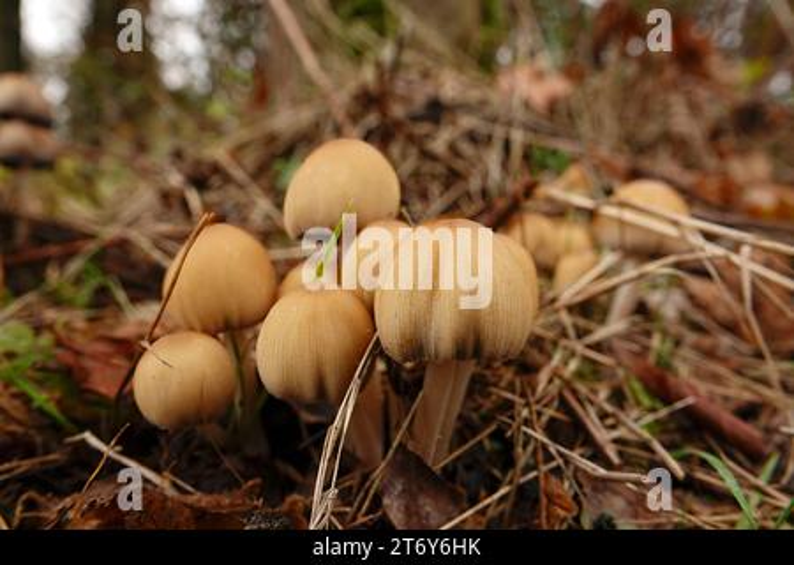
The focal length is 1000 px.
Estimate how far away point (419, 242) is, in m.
0.149
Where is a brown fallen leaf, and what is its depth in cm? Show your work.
Position in the image: (620, 505)
Edges: (577, 482), (673, 525)
Size in pixels = √((673 − 577)² + (525 − 482)²) = 105 px
Actual size ≈ 1.8 cm
Depth = focal length × actual size / size in pixels = 1000 × 1.8 / 105 = 17.1 cm
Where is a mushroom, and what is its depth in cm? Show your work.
Position in the image: (454, 323)
Edges: (419, 451), (480, 226)
Size in pixels = √((480 − 419)² + (451 − 226)²) = 233 px
Actual size ≈ 3.4 cm
Depth = focal length × actual size / size in pixels = 1000 × 3.4 / 233 = 14.6 cm
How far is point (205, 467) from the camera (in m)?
0.182
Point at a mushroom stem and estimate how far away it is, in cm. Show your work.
Position in the image: (440, 408)
Edges: (426, 461), (454, 361)
Size in pixels = √((454 − 426)² + (461 − 361)²) = 104 px
Actual size ≈ 1.8 cm
Depth = focal length × actual size / size in pixels = 1000 × 1.8 / 104 = 17.3 cm
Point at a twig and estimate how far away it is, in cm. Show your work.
Position in the image: (129, 463)
Edges: (71, 436), (194, 493)
Size in pixels = √((194 − 71)² + (493 − 436)²) = 136 px
Actual size ≈ 2.3 cm
Depth = focal length × actual size / size in pixels = 1000 × 2.3 / 136 = 16.9 cm
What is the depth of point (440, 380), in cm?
16.7
